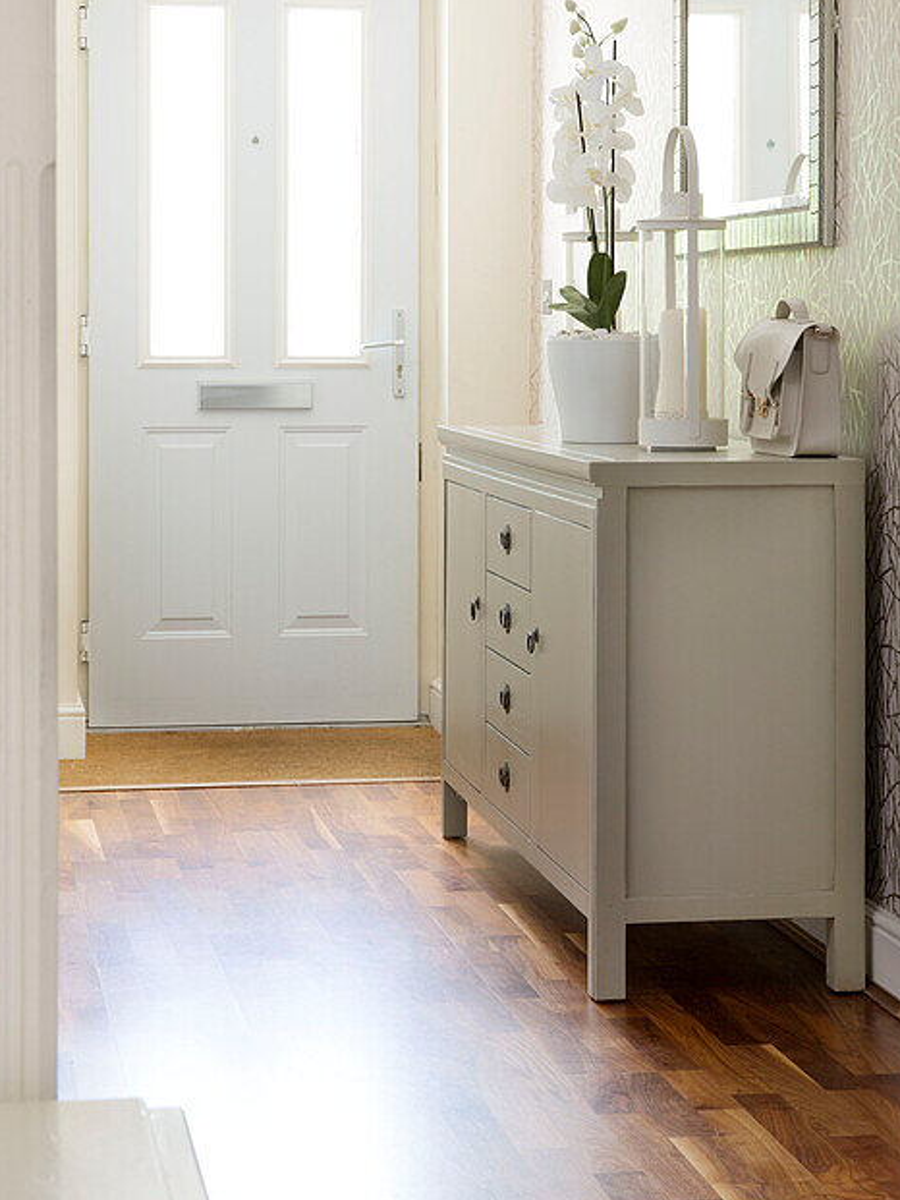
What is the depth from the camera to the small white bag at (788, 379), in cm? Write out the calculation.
Opposite edges: (788, 301), (788, 455)
True size across the view ≈ 25.6 cm
Size in pixels = 455 - 301 = 154 px
Focal length ≈ 2060 px
Distance from the camera = focal length × true size / size in pixels = 2060 × 25.6 / 154 = 342.4 cm
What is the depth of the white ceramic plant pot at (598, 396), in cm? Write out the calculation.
Opposite edges: (592, 332), (592, 446)
True size across the view ≈ 20.6 cm
Size in pixels = 446 - 332 = 114 px
Distance from the camera = focal length × true size / size in pixels = 2060 × 20.6 / 114 = 372.2 cm
